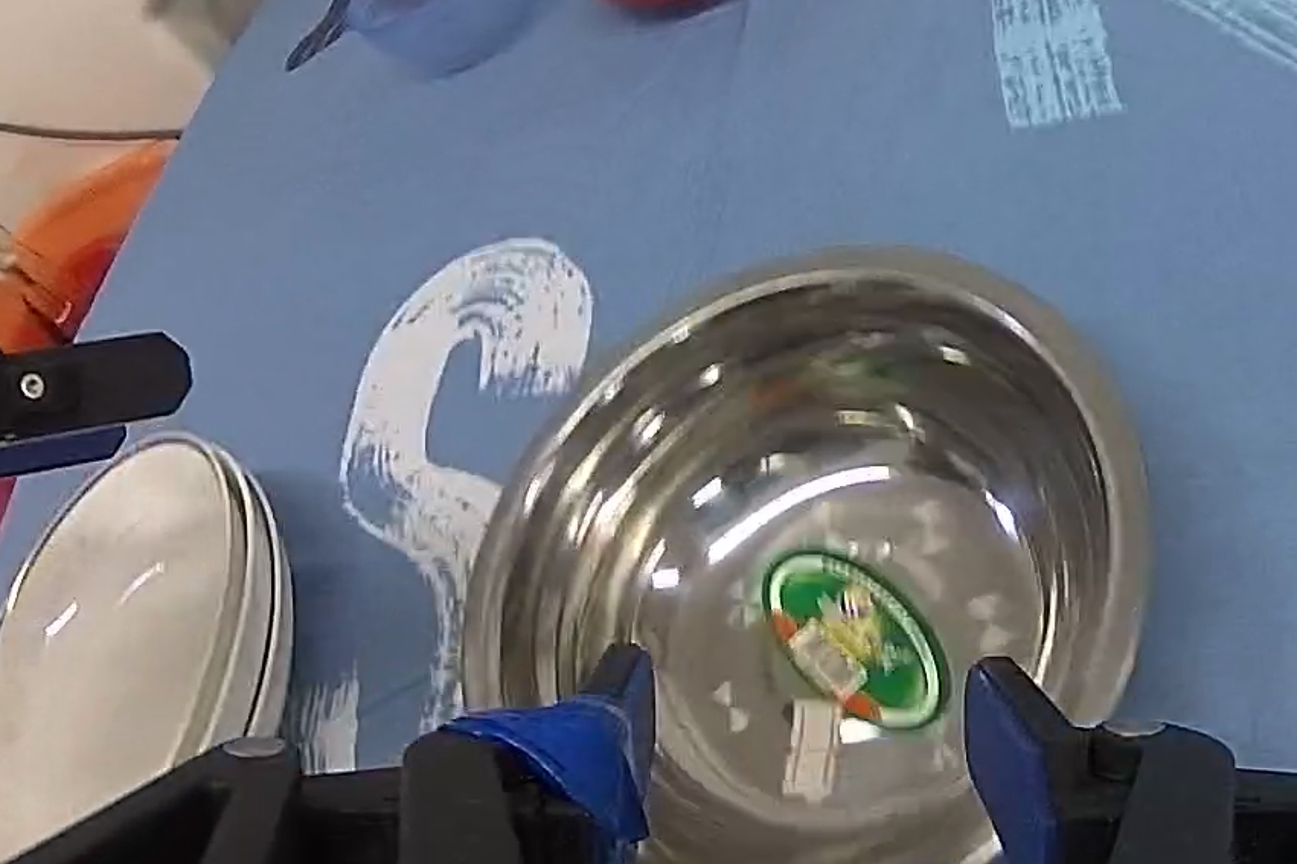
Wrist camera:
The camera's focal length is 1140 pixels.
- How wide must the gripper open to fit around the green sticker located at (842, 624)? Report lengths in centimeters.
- About 2.8 centimeters, judging by the image.
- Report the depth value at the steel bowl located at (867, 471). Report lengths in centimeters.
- Roughly 26.7 centimeters.
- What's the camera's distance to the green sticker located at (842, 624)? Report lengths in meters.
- The depth is 0.255 meters.
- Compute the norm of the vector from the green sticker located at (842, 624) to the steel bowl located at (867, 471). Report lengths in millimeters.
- It's about 37 millimeters.
